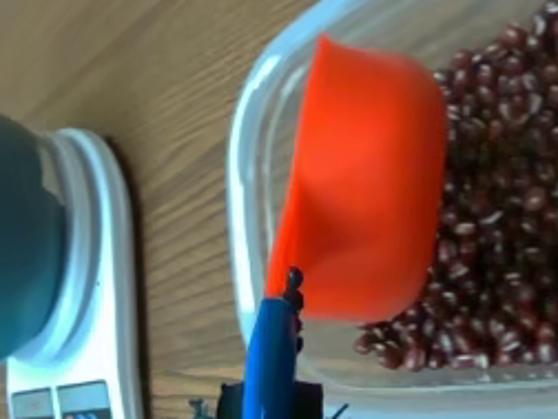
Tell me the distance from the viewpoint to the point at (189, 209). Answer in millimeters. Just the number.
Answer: 382
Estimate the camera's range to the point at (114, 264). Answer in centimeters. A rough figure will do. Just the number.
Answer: 40
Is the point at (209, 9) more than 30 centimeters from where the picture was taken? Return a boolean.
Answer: true
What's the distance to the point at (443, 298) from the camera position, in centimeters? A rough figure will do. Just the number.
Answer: 21
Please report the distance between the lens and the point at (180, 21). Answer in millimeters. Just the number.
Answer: 410
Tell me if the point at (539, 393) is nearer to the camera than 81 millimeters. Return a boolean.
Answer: false
